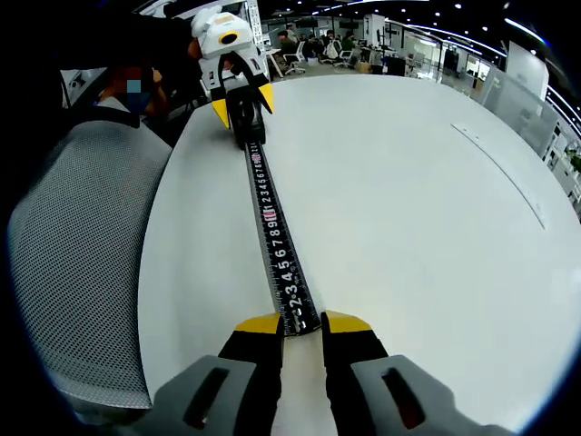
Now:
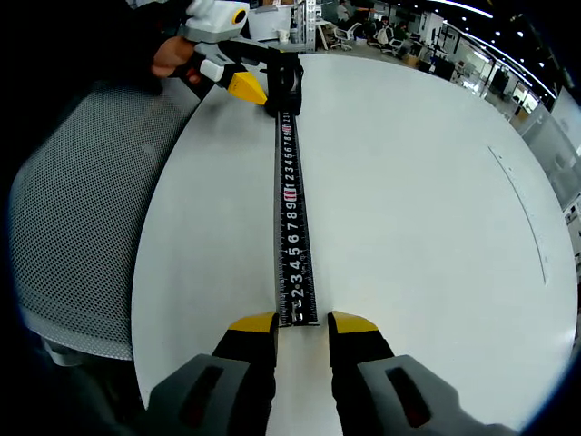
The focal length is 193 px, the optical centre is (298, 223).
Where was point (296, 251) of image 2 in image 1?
[285, 264]
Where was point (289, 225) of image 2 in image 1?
[274, 242]
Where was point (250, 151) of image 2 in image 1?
[227, 184]
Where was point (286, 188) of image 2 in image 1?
[265, 210]
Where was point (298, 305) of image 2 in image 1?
[298, 314]
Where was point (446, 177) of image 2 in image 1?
[415, 165]
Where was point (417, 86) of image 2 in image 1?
[373, 90]
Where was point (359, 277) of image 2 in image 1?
[352, 276]
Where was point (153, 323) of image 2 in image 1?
[163, 360]
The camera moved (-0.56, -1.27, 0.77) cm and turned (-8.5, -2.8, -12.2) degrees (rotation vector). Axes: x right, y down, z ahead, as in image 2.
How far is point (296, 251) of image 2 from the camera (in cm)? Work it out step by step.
Same point in image 1: (285, 264)
Lens distortion: small
Corrected for the turn = (285, 264) rotated by (8.5, 2.8, 12.2) degrees = (289, 232)
Shift in y = 232 - 251 = -19 px
Pixels from centre = 232 - 223 = 9 px
Depth = (focal length * move down - pixels from centre * move ahead) / shift = (193 * (-1.27) - 9 * 0.77) / (-19) = (-245.11 - 6.93) / (-19) = -252.04 / (-19) = 13.3 cm
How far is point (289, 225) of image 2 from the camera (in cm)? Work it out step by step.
Same point in image 1: (274, 242)
Lens distortion: small
Corrected for the turn = (274, 242) rotated by (8.5, 2.8, 12.2) degrees = (283, 209)
Shift in y = 209 - 225 = -16 px
Pixels from centre = 209 - 223 = -14 px
Depth = (focal length * move down - pixels from centre * move ahead) / shift = (193 * (-1.27) - (-14) * 0.77) / (-16) = (-245.11 - (-10.78)) / (-16) = -234.33 / (-16) = 14.6 cm
